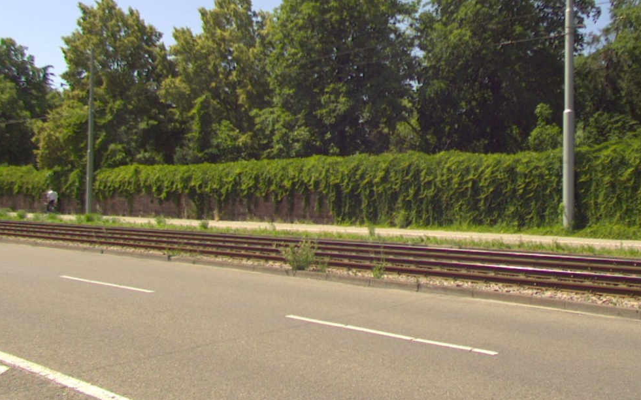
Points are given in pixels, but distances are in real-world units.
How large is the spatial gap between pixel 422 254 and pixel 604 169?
7.95 m

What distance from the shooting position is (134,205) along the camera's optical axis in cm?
3976

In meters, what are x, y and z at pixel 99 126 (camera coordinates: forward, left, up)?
(43.94, 14.58, 4.78)

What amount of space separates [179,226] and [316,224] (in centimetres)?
716

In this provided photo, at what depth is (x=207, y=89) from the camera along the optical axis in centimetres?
4655

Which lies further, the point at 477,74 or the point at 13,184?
the point at 13,184

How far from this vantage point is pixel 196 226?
105ft

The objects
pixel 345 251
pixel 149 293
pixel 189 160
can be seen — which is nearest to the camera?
pixel 149 293

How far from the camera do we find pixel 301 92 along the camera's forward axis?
32.9 metres

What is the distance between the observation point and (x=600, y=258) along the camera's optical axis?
15.2 metres

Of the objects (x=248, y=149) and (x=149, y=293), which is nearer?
(x=149, y=293)

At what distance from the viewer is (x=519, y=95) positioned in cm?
3121

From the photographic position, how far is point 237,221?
3304cm

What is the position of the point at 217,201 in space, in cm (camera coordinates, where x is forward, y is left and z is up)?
(3385, 525, -5)

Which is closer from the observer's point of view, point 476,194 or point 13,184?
point 476,194

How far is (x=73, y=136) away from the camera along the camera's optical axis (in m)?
43.7

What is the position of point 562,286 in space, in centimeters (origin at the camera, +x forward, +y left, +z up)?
(1043, -393, -137)

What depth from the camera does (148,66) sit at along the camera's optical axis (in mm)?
48140

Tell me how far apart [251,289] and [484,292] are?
3.73 m

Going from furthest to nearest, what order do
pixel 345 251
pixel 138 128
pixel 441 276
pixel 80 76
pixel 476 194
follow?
pixel 80 76
pixel 138 128
pixel 476 194
pixel 345 251
pixel 441 276

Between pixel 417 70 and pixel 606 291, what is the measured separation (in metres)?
23.9

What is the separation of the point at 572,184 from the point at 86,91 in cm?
3623

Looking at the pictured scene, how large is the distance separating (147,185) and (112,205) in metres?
4.67
